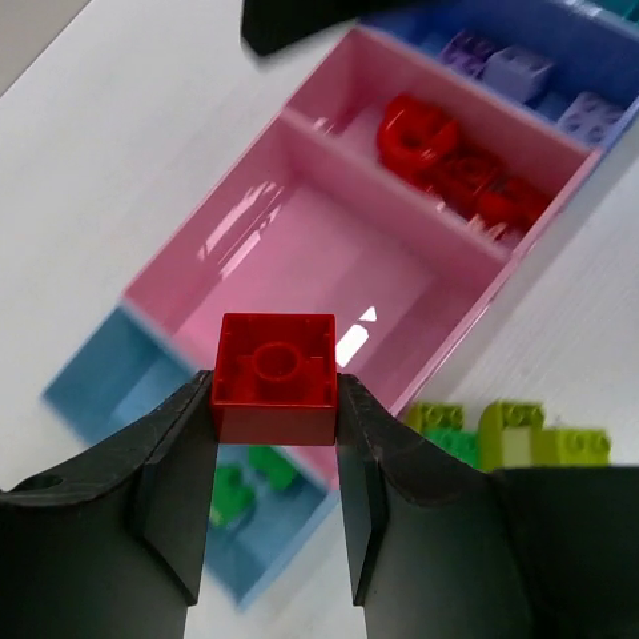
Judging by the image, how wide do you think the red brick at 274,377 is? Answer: 3.1 cm
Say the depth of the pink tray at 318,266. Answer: 35.8 cm
